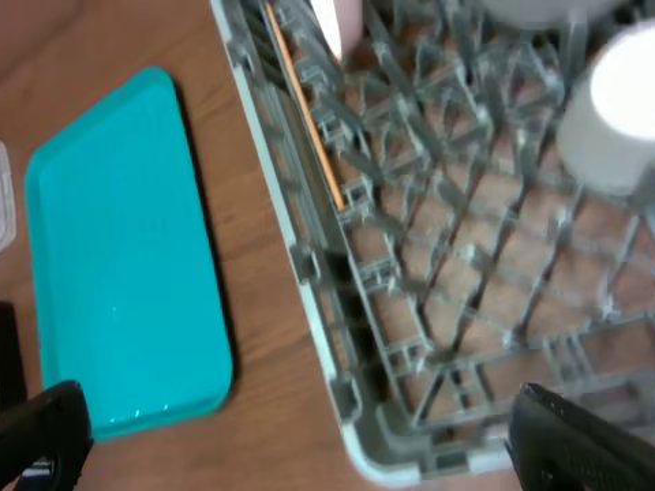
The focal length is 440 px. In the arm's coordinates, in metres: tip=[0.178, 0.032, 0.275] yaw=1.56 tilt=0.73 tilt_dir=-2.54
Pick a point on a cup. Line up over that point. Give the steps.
Cup: pixel (648, 101)
Spot straight below the gripper: (467, 338)
Error right in the picture ≈ 0.104 m
Error up in the picture ≈ 0.122 m
Picture right, in the arm's axes = (cos(yaw), sin(yaw)) = (cos(1.56), sin(1.56)) = (0.011, 1.000)
Picture up, in the arm's axes = (-sin(yaw), cos(yaw)) = (-1.000, 0.011)
Move = error right * picture right + error up * picture up = 0.104 * (0.011, 1.000) + 0.122 * (-1.000, 0.011) = (-0.121, 0.105) m
Target = tip + move = (0.178, 0.032) + (-0.121, 0.105) = (0.057, 0.137) m
Length of the move = sqrt((-0.121)^2 + 0.105^2) = 0.160 m
Already lined up (within 0.02 m)? 0.160 >= 0.02, so no
